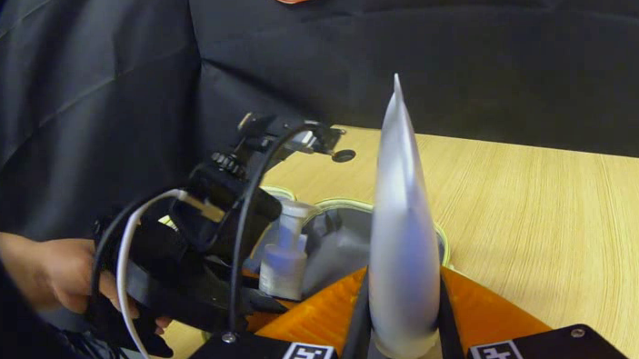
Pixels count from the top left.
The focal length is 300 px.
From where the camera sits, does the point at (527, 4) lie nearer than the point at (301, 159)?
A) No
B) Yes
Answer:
B
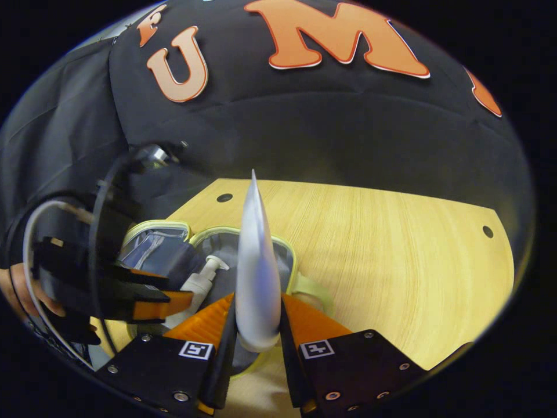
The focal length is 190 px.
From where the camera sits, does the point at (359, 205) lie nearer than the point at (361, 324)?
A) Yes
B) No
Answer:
B
